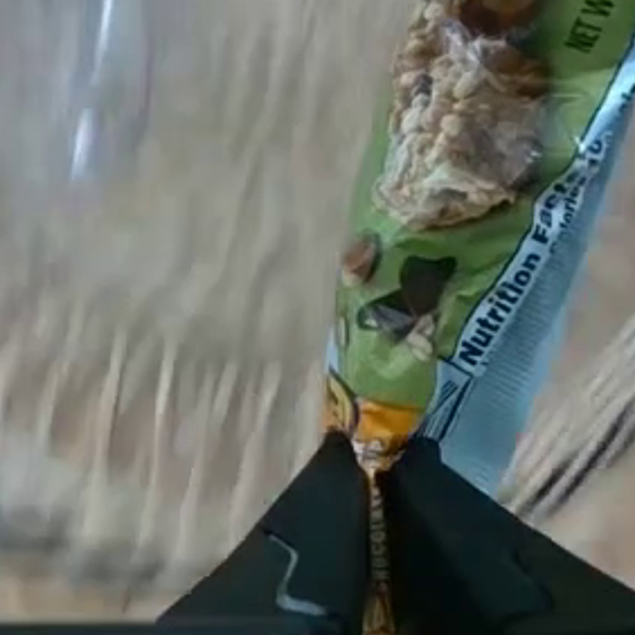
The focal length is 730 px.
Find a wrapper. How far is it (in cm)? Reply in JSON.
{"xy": [537, 37], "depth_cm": 9.8}
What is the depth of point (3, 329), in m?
0.200
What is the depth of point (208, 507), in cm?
20.2
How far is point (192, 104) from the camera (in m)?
0.222
